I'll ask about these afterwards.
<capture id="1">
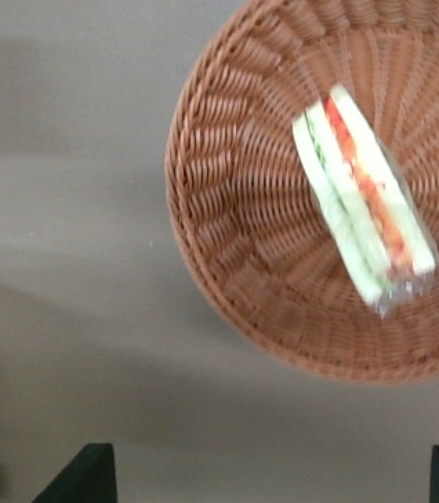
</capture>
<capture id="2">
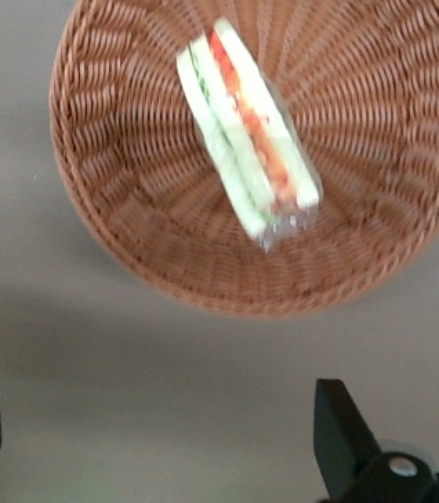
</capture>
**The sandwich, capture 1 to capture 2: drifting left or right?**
Left

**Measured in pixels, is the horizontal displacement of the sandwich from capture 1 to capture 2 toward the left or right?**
Left

